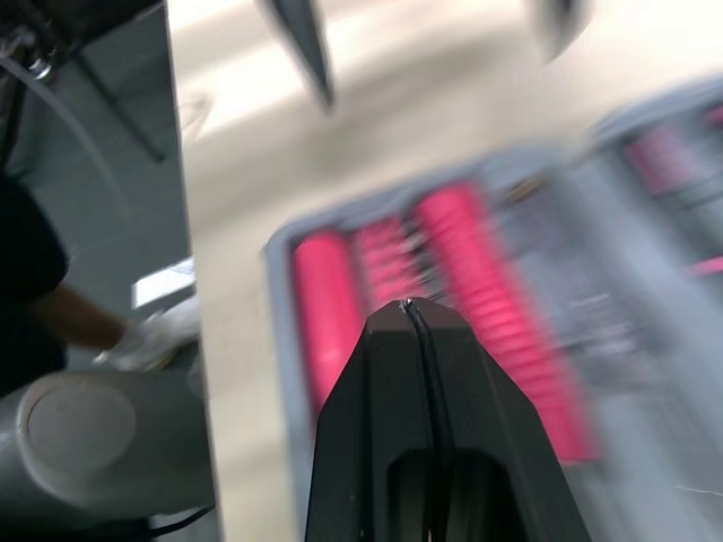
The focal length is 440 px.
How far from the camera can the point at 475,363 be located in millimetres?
68

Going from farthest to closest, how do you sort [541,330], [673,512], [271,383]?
1. [271,383]
2. [541,330]
3. [673,512]

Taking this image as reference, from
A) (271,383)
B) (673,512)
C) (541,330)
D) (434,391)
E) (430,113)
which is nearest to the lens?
(434,391)

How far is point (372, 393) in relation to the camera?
63mm

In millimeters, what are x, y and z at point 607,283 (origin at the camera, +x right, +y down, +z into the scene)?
(82, 4, 147)

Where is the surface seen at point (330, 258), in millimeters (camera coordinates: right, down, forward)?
(-13, -6, 183)

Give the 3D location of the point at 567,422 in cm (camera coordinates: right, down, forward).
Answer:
(6.0, 4.4, 12.9)

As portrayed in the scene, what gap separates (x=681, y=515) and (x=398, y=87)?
230mm

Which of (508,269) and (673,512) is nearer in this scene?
(673,512)

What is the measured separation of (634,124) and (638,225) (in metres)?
0.051

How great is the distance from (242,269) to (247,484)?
0.312 feet

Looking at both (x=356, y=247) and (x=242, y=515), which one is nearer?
(x=242, y=515)

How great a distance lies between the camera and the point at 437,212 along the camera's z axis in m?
0.177

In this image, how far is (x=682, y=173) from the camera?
167mm

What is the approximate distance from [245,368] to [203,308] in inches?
1.57

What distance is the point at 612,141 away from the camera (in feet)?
0.596

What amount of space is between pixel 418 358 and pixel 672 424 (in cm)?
9.9

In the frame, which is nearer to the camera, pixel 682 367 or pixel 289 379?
pixel 682 367

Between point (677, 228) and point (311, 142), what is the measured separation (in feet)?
0.581

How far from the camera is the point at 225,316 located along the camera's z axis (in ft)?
0.646

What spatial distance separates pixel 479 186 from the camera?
18.3 centimetres

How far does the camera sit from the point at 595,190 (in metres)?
0.170

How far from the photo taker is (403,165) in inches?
8.70
